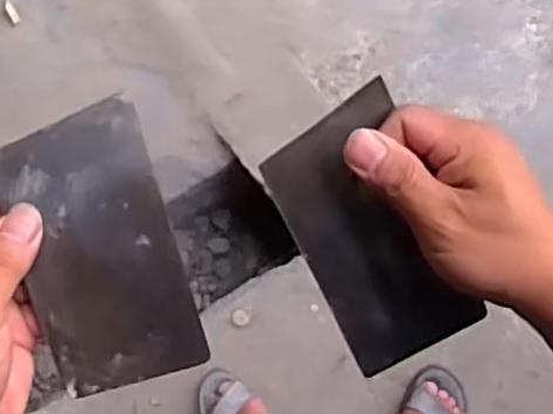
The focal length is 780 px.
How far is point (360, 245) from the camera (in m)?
0.393
